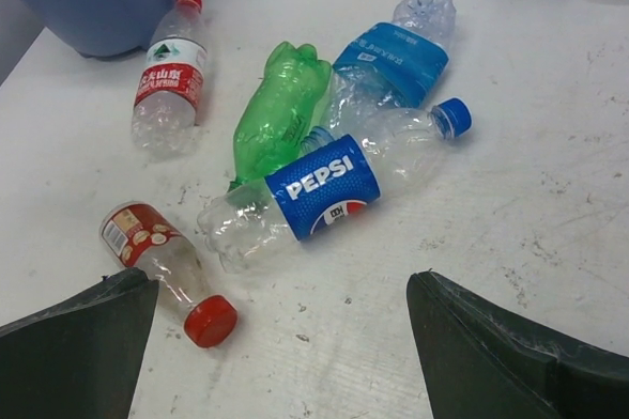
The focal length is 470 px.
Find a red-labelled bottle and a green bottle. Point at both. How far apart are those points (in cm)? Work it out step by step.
Red-labelled bottle: at (149, 246), depth ≈ 37.8 cm
Green bottle: at (287, 104), depth ≈ 40.9 cm
Difference across the image ≈ 16.7 cm
Depth difference = 40.9 − 37.8 = 3.1 cm
Distance = √(difference across the image² + depth difference²) = √(16.7² + 3.1²) = 17.0 cm
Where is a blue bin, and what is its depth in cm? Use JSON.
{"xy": [101, 5], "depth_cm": 54.9}
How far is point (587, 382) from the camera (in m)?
0.062
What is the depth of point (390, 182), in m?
0.384
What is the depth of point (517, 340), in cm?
8.7
